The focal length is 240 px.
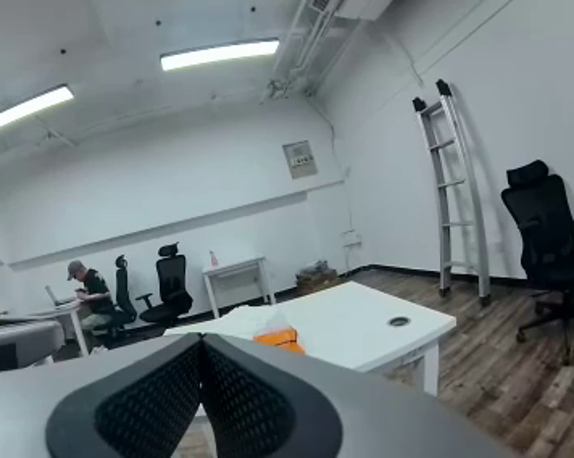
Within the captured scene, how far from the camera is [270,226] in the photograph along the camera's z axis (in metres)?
3.211

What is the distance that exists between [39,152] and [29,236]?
123.8 cm

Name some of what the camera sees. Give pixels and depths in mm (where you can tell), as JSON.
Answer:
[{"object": "box", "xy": [279, 341]}, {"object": "table", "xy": [376, 321], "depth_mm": 676}]

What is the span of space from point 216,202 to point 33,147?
107.68 inches

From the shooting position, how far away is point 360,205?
133.49 inches

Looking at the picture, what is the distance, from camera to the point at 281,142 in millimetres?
3277

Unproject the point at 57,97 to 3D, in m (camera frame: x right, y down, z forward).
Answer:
(-1.851, -1.161, 1.271)

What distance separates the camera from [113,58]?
1682 mm

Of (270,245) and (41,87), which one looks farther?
(270,245)

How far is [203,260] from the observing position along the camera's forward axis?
2.922 metres

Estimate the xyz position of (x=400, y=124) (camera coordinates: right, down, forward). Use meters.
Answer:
(1.213, -1.036, 2.439)

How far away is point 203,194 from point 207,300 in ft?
4.534

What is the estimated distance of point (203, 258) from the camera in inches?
115.06

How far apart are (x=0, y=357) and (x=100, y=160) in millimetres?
3393

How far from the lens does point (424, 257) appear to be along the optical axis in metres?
2.629

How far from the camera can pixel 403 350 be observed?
0.528 meters

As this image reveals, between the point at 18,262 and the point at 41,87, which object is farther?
the point at 18,262
